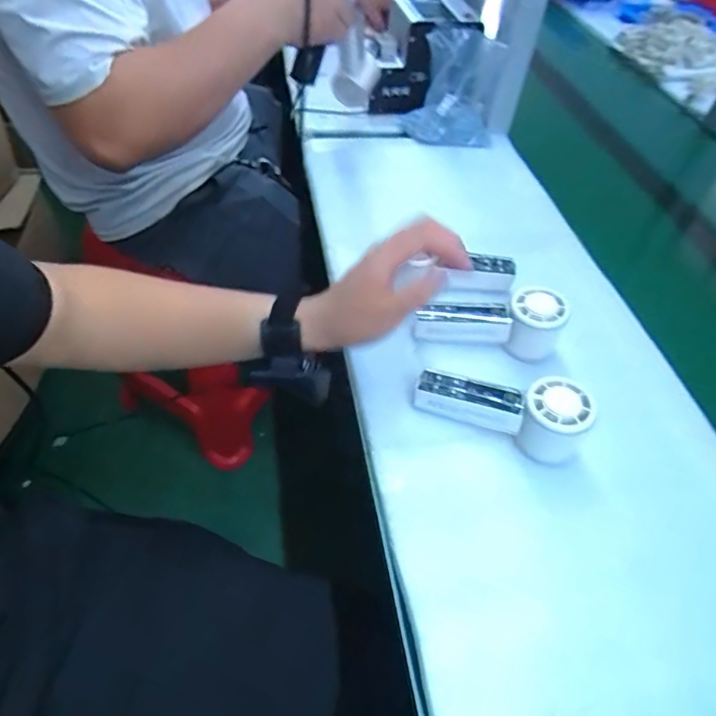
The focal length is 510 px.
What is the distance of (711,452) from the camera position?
46.7cm

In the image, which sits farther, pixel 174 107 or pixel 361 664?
pixel 361 664

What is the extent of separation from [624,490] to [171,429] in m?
1.059

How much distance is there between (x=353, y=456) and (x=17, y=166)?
113.9 cm

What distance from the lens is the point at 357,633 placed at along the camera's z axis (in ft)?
2.925

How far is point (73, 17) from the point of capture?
52.0 cm

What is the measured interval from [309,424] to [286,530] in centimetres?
25.5

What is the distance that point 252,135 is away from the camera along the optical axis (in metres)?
0.905

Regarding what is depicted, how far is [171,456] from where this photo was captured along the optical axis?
1.244 meters

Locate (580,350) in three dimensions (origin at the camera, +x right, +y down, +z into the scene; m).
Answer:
(0.242, -0.009, 0.557)

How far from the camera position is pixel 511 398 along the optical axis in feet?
1.487

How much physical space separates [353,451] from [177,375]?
0.444 metres

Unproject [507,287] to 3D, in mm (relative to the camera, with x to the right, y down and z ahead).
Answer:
(169, -79, 579)

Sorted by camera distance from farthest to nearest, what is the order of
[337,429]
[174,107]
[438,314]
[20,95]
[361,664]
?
1. [337,429]
2. [361,664]
3. [20,95]
4. [174,107]
5. [438,314]

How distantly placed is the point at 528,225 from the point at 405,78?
0.337 metres

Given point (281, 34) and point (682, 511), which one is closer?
point (682, 511)

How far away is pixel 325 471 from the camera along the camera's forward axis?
124.9 centimetres

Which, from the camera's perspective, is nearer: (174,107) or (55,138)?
(174,107)

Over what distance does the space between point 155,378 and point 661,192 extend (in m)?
1.015

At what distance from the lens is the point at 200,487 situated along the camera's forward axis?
1237 millimetres

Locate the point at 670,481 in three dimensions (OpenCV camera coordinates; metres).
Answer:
(0.277, 0.110, 0.454)

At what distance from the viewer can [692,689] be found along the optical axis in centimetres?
35.2

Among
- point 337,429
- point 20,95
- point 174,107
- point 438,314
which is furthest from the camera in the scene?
point 337,429
